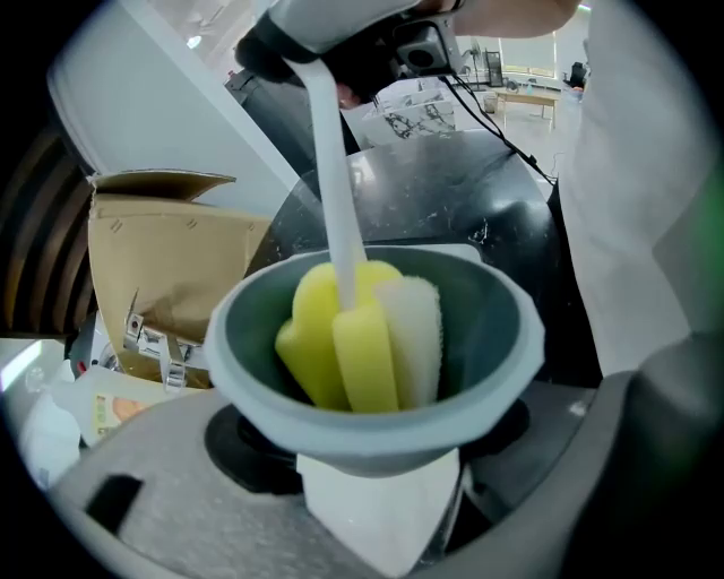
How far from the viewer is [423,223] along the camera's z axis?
0.193m

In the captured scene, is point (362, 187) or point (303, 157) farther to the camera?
point (303, 157)

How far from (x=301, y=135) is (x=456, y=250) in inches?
39.81

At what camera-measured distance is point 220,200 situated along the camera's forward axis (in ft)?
2.236

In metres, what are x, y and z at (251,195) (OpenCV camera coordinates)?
(-0.530, -0.429, 0.646)

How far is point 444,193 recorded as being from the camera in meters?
0.198

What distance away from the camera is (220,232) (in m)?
0.254

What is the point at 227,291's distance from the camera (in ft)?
0.947

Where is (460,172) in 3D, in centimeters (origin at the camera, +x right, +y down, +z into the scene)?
(13.7, -16.8, 20.2)

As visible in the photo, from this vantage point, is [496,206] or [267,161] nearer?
[496,206]

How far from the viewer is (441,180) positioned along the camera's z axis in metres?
0.209

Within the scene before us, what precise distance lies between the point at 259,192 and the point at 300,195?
46.4cm

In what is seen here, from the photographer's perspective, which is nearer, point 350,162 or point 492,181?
point 492,181

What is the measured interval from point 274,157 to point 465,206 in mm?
739

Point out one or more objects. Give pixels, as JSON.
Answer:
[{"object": "white stem", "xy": [333, 193]}, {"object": "cup", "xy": [475, 340]}]

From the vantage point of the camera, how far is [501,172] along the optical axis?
0.570ft

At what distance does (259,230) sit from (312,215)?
0.495 ft

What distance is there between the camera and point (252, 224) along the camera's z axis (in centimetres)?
32.5
